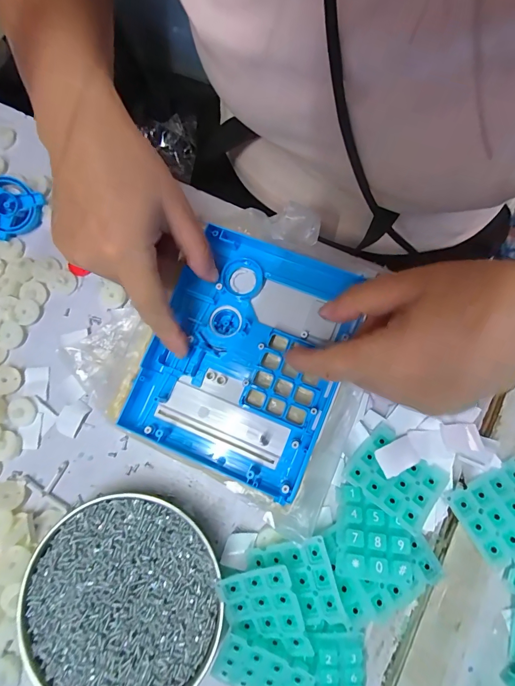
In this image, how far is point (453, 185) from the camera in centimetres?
22.8

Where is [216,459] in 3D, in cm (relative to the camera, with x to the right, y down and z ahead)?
(-2.9, 8.2, 24.8)

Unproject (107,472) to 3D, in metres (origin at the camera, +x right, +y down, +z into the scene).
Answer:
(-0.119, 0.102, 0.279)

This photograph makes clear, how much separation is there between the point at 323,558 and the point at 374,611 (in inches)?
1.83

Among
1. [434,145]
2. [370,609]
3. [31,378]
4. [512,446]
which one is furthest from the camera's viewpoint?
[31,378]

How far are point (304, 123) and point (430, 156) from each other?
0.079 m

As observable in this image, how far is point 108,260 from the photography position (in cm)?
19.2

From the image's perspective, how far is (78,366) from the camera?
0.909 ft

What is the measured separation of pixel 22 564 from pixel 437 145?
15.29 inches

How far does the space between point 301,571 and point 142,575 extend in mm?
110

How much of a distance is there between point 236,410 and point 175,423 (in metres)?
0.044

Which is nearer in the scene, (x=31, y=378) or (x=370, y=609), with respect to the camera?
(x=370, y=609)

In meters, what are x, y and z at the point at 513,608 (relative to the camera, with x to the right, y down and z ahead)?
(0.169, 0.176, 0.234)

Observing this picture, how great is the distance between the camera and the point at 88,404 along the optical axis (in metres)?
0.289

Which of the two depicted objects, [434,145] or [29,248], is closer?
[434,145]

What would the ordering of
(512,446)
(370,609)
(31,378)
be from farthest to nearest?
(31,378)
(512,446)
(370,609)

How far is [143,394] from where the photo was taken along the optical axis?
256 mm

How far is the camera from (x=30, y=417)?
28.5cm

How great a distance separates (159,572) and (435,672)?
0.195 m

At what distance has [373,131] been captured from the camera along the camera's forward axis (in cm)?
20.8

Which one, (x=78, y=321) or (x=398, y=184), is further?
(x=78, y=321)

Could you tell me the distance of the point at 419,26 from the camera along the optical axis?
161mm

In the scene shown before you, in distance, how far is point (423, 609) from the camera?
239 mm
